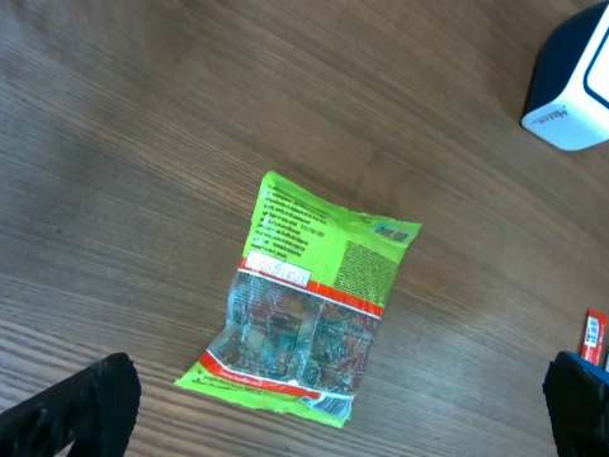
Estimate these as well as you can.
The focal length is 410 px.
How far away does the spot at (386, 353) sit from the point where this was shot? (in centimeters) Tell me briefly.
Along the camera's viewing axis, the spot at (386, 353) is 35.5 cm out.
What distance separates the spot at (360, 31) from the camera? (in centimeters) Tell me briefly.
The z-distance from the camera to the spot at (360, 31) is 34.9 cm.
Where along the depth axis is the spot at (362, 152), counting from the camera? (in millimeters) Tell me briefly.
Looking through the camera, the spot at (362, 152) is about 348 mm away.
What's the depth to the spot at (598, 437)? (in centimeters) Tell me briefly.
From the viewpoint of this photo, the spot at (598, 437) is 7.4 cm away.
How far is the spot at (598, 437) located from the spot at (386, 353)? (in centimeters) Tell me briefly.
Straight-line distance, the spot at (598, 437) to the spot at (386, 353): 29.0 cm.
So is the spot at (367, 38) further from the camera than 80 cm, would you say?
No
